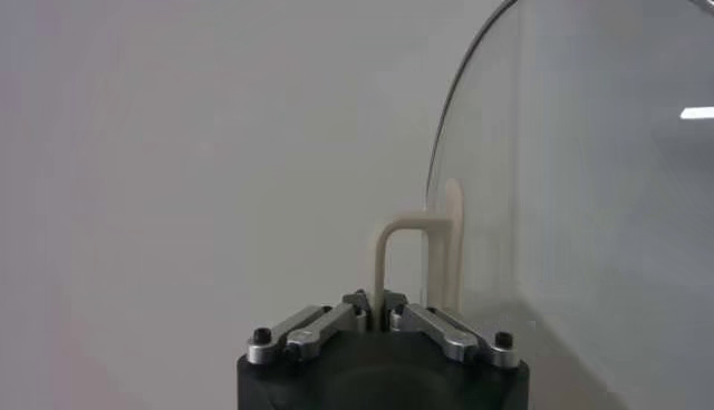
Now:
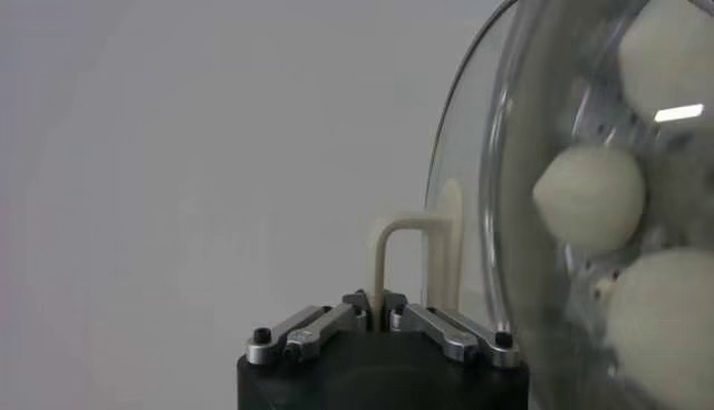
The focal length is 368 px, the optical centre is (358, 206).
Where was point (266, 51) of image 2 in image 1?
out of view
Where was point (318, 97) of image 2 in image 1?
out of view
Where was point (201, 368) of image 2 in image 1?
[193, 123]
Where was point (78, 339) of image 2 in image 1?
[79, 114]
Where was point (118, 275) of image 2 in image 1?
[97, 43]
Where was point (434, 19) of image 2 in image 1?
out of view
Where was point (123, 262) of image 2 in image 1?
[97, 28]
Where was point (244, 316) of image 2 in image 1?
[222, 64]
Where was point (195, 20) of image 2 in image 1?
out of view
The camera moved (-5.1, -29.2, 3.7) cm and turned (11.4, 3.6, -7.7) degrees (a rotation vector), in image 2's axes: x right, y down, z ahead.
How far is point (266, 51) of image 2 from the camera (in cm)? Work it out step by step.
Same point in image 1: out of view, so can't triangulate
Depth ≈ 49.5 cm
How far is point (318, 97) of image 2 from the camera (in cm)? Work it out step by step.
Same point in image 1: out of view, so can't triangulate
Depth ≈ 50.3 cm
